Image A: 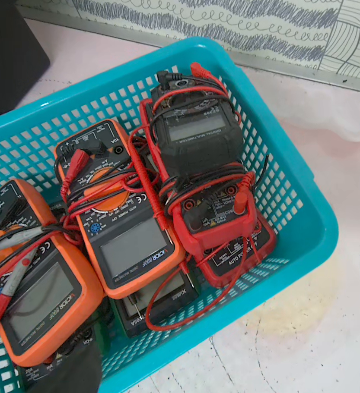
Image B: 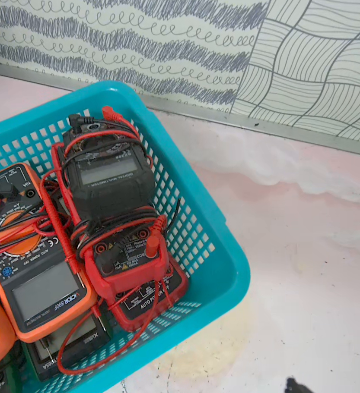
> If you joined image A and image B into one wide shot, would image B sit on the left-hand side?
no
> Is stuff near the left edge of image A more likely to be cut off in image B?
yes
